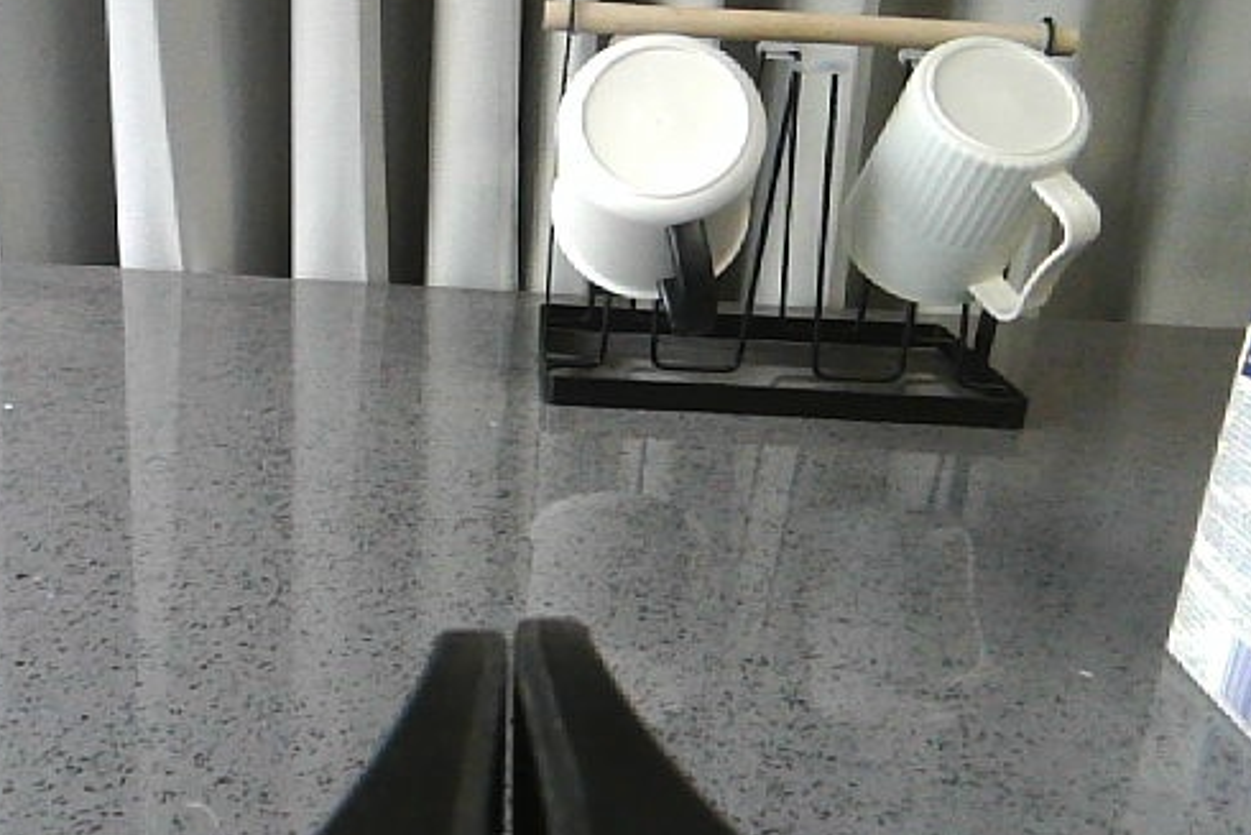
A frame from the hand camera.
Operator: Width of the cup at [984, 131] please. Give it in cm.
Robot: 9.6
